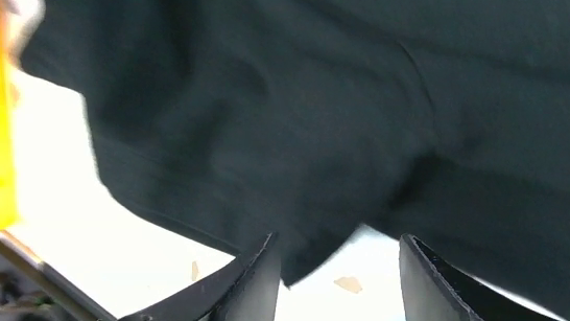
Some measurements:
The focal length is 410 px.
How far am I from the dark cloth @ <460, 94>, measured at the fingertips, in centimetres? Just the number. 7.3
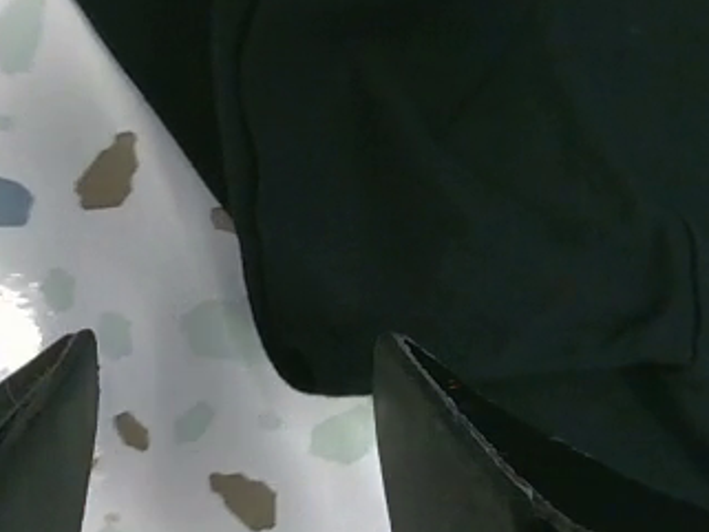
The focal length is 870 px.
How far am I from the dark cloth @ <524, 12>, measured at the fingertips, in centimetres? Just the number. 11.2
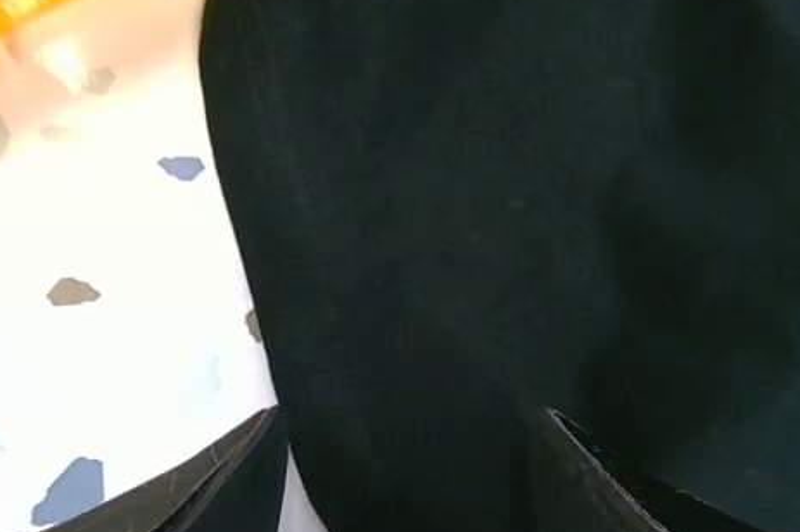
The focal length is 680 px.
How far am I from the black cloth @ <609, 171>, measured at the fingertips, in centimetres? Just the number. 7.8
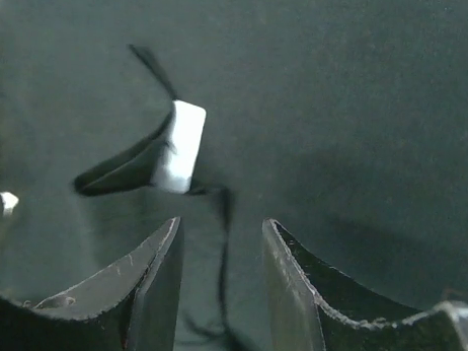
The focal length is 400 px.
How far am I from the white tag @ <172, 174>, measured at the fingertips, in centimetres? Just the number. 7.2
